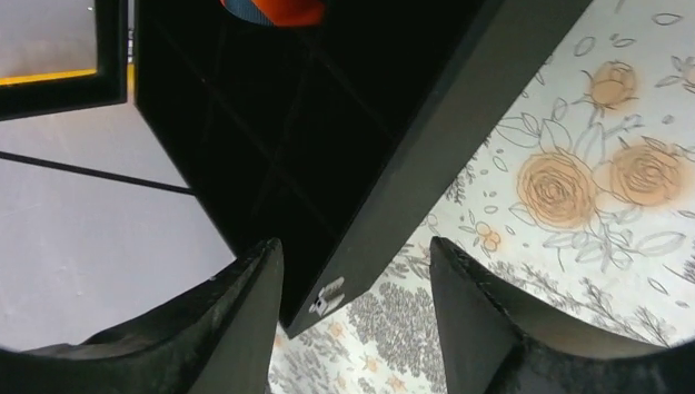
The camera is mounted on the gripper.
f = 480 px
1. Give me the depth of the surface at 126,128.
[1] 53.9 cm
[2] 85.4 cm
1
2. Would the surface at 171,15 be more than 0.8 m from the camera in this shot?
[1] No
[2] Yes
1
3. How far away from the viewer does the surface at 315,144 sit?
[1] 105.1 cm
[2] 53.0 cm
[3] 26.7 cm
3
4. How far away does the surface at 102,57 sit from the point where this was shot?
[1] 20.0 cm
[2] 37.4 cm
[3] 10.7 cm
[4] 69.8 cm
2
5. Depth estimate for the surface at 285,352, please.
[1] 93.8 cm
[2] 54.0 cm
2
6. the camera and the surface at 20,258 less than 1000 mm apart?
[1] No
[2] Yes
2
